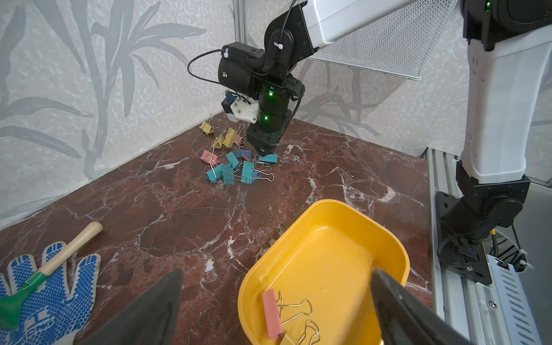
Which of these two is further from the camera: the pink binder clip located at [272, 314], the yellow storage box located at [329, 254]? The yellow storage box
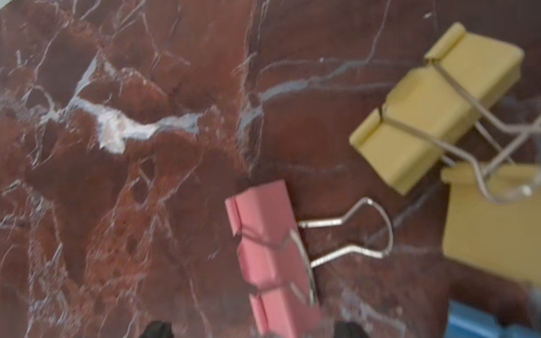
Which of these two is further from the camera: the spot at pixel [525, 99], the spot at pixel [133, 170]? The spot at pixel [133, 170]
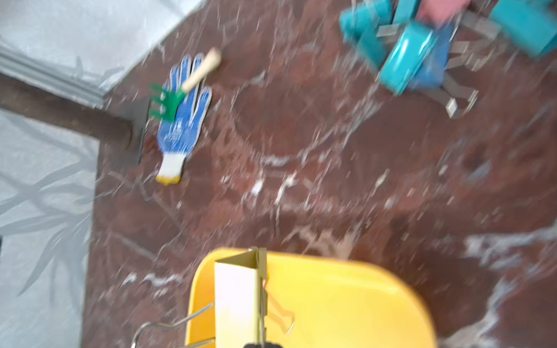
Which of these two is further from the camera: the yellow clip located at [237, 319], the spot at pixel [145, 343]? The spot at pixel [145, 343]
